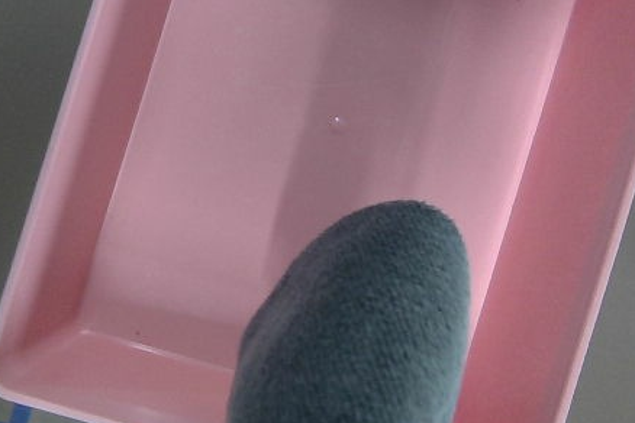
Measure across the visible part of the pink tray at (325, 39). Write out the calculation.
True span ≈ 24.3 cm
Opposite edges: (81, 43), (628, 206)
Span in pixels = sqrt((628 - 81)^2 + (206 - 43)^2) = 571 px
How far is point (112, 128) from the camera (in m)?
0.342
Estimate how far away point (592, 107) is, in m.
0.338
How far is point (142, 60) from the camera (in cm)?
35.8
